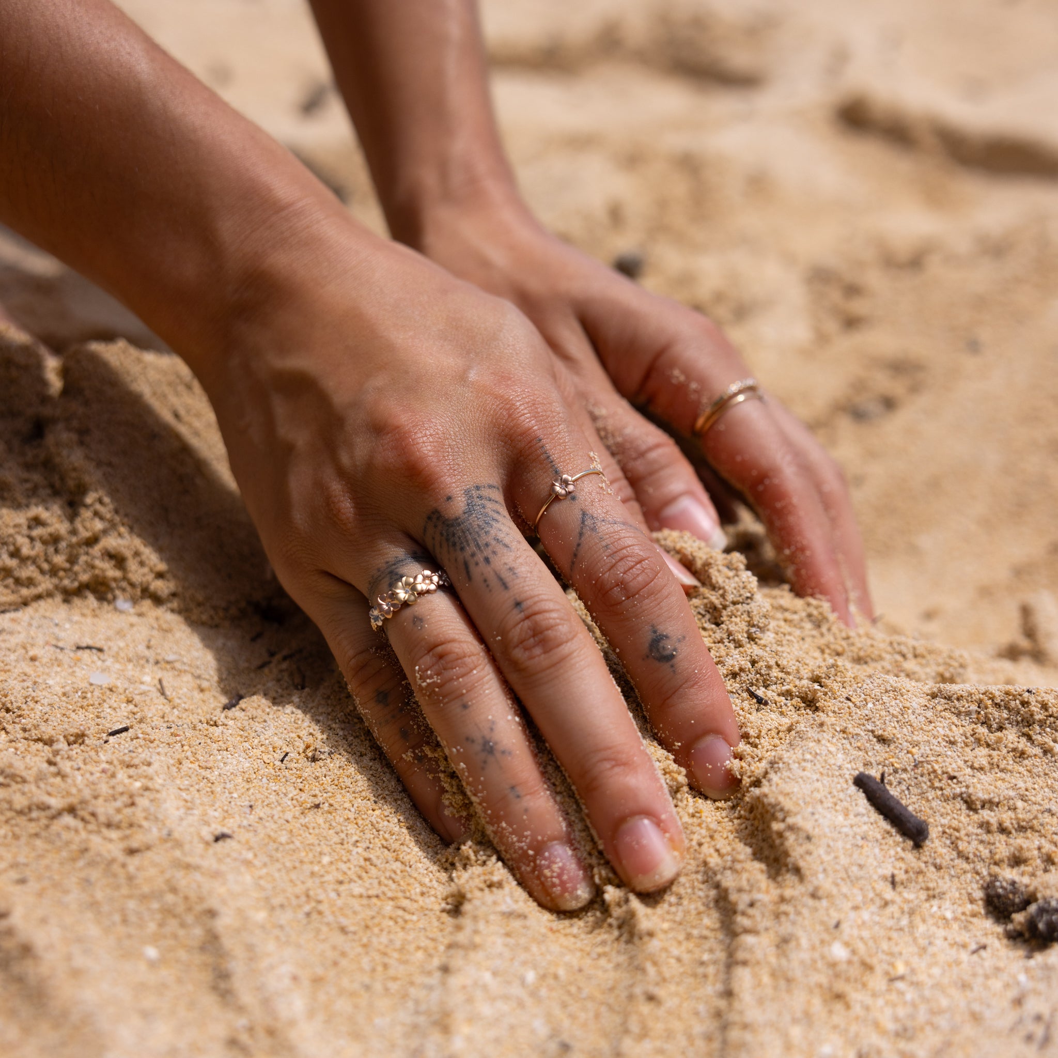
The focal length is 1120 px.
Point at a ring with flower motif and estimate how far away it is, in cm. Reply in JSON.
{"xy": [406, 595], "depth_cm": 22.2}
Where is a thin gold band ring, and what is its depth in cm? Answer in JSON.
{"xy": [727, 403], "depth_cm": 27.8}
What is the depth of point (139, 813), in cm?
20.4
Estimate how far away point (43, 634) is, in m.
0.24
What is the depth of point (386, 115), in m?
0.33
